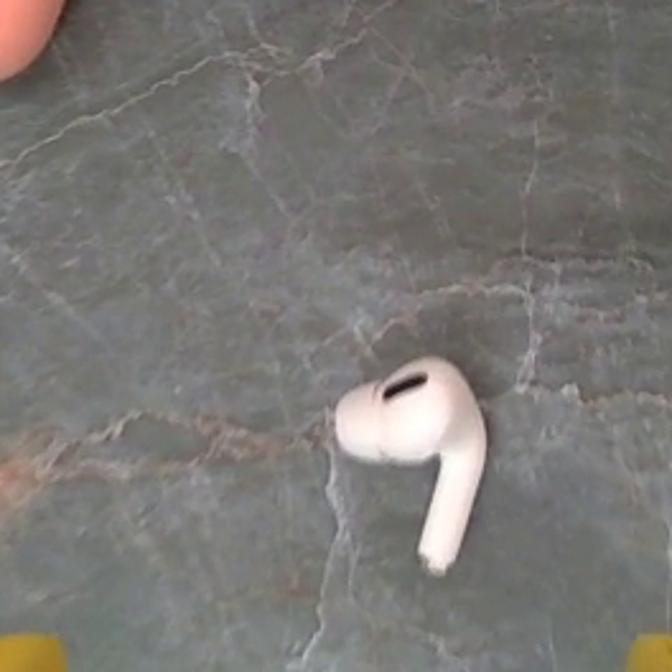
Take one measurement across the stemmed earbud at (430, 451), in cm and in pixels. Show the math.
True span ≈ 2.5 cm
Endpoints: (378, 379), (472, 509)
Span in pixels = √((472 - 378)² + (509 - 379)²) = 160 px
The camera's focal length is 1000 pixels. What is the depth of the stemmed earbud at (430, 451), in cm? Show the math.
Depth = focal length · true span / span in pixels = 1000 · 2.5 / 160 = 15.6 cm
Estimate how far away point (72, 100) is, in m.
0.17
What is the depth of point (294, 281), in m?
0.17
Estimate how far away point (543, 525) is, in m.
0.16
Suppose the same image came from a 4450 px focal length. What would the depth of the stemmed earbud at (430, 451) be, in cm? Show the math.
Depth = focal length · true span / span in pixels = 4450 · 2.5 / 160 = 69.5 cm
